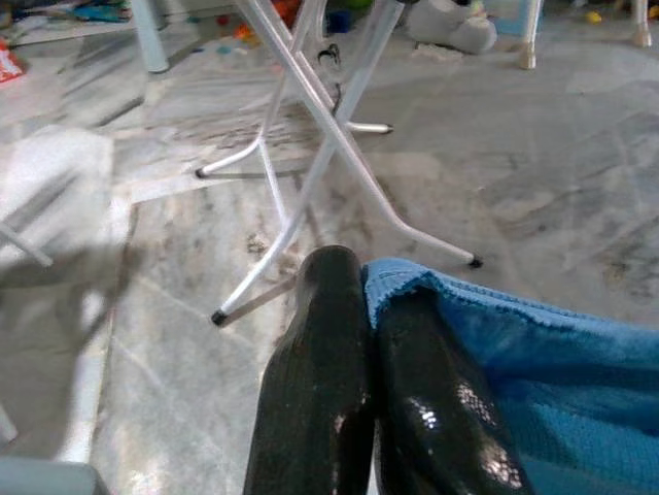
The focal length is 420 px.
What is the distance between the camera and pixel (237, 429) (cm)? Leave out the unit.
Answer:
75.4
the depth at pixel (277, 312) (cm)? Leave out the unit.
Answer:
90.5
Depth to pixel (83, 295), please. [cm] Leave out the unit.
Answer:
94.6
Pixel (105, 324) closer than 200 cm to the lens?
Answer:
yes
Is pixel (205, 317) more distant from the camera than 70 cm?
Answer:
yes
